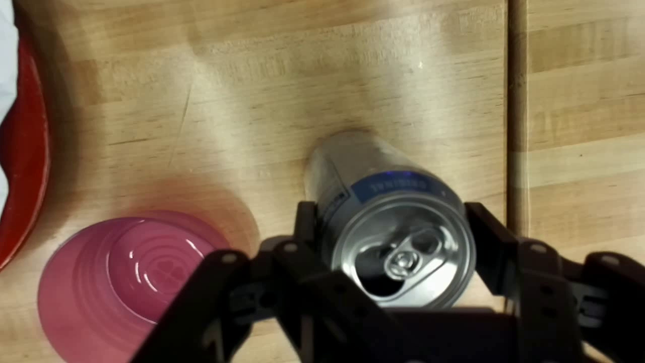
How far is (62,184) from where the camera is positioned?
0.24 metres

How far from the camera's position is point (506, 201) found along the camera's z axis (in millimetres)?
266

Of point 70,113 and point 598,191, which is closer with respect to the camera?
point 70,113

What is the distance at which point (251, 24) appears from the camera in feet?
0.72

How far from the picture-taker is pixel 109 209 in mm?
244

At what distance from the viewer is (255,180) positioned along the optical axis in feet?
0.80

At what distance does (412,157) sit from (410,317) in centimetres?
17.2

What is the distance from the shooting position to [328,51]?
0.23 m

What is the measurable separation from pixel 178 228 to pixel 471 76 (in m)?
0.22

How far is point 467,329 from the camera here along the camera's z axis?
3.46 inches

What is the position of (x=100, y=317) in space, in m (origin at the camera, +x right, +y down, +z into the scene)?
(-0.151, 0.092, 0.251)

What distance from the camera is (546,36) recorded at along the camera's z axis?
0.24 metres

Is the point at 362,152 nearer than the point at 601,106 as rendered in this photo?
Yes

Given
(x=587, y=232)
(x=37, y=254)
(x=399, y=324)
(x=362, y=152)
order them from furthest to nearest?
(x=587, y=232)
(x=37, y=254)
(x=362, y=152)
(x=399, y=324)

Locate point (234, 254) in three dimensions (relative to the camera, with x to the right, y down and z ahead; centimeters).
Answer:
(-2.7, 2.2, 11.3)

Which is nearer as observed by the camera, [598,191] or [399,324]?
[399,324]

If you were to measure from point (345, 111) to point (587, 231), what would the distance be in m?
0.20

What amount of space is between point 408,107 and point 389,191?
0.12 metres

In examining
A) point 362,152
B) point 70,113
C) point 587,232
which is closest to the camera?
point 362,152

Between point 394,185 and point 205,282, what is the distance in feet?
0.24

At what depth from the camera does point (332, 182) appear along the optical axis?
16.5cm

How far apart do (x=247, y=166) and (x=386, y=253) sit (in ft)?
0.43

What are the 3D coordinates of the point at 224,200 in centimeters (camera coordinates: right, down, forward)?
(-6.6, 1.2, 24.6)
